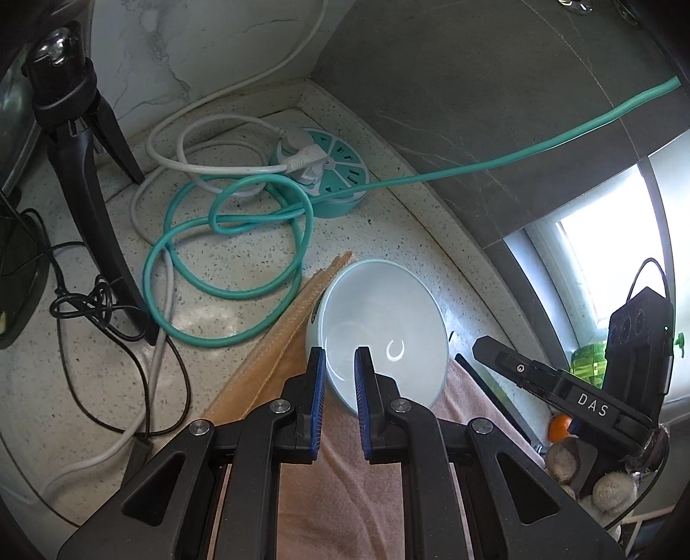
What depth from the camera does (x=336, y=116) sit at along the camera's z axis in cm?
31.2

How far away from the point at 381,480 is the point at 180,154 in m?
0.31

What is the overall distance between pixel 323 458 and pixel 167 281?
180 mm

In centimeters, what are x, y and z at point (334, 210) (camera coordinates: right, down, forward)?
(-0.5, -8.0, 27.1)

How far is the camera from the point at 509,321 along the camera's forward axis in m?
0.38

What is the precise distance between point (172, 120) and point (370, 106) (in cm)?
24.2

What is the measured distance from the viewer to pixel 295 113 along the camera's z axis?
32.3 centimetres

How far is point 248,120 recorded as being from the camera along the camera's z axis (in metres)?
0.22

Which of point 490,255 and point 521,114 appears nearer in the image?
point 521,114

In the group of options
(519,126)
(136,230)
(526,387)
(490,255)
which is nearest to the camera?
(526,387)

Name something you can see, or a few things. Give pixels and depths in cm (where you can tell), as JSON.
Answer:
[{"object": "black tripod", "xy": [86, 172]}, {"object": "round teal power strip", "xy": [332, 172], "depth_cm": 27.2}, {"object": "pale blue-white bowl", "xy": [388, 319], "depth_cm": 19.6}, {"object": "pink towel", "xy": [345, 496], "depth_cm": 16.3}]

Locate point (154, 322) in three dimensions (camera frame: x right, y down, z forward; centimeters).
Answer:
(-13.8, 2.6, 16.2)

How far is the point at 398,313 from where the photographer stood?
0.20m

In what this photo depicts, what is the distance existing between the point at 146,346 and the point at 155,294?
0.141ft

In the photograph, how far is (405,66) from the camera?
0.23 m

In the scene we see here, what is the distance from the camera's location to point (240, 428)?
72 millimetres

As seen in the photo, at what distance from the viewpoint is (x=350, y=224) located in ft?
0.98

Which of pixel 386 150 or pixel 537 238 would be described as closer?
pixel 386 150
